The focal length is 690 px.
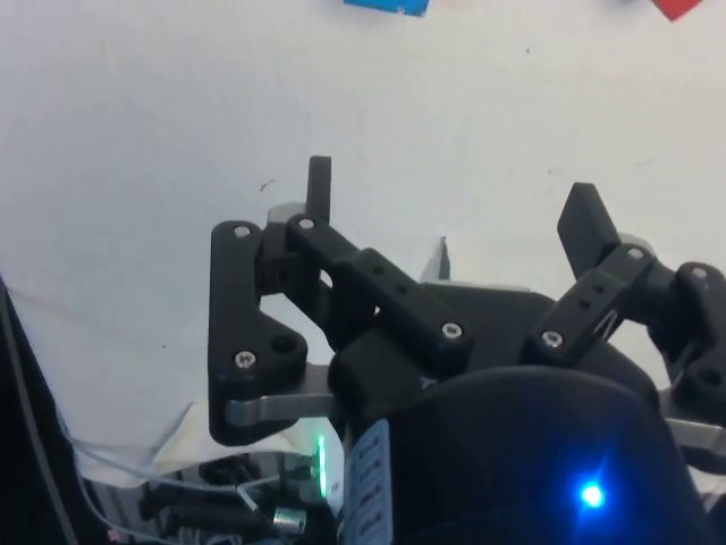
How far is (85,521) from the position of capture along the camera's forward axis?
0.88 metres

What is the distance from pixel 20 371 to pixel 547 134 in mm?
530

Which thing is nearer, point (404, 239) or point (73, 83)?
point (73, 83)

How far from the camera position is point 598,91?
50.6 centimetres

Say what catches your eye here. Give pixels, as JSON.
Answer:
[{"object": "blue cube", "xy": [388, 6]}, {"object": "red cube", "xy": [678, 8]}]

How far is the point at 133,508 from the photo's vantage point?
0.85 meters

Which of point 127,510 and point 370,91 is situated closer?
point 370,91

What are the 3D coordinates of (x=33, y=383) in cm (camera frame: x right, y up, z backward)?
(-32.8, -9.7, -68.8)

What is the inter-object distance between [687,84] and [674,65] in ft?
0.07

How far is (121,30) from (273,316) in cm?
28.0

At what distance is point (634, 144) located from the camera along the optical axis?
1.765 ft

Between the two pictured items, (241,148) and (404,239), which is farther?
(404,239)

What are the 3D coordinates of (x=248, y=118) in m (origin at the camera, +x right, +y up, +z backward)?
(-0.085, 0.121, -0.504)

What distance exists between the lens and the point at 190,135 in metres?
0.51

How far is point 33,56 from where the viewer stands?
0.47 m

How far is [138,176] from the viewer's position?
533 millimetres

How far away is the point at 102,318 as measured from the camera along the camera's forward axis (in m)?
0.64

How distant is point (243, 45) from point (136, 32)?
0.07m
